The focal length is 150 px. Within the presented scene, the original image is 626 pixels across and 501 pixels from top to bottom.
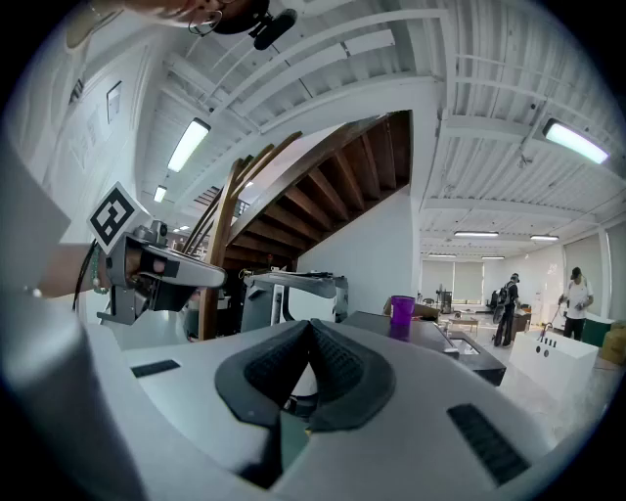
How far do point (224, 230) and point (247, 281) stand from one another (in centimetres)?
78.6

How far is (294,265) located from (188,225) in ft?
11.39

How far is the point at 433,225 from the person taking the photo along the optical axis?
3.26m

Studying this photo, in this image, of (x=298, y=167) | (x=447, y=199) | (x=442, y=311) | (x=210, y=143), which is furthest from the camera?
(x=442, y=311)

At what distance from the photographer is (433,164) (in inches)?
49.03

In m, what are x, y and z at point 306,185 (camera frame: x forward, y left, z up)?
(1.433, 0.070, 0.634)

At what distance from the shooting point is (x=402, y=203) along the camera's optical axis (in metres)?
1.96

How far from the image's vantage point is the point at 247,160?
5.187ft

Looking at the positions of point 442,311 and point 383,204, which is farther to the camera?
point 442,311

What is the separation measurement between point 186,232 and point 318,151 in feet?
15.95

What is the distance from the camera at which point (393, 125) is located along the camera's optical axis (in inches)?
43.37

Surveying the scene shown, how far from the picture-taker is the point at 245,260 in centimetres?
200.7

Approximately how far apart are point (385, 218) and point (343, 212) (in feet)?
2.11

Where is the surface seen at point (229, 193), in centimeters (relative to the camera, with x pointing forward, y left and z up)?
(153.2, 98.3, 63.7)

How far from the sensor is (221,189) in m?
1.75

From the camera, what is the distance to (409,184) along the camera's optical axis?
6.222ft

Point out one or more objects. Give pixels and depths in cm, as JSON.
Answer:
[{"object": "cup", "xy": [403, 309], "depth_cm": 83.3}]

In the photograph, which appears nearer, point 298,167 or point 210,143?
point 298,167
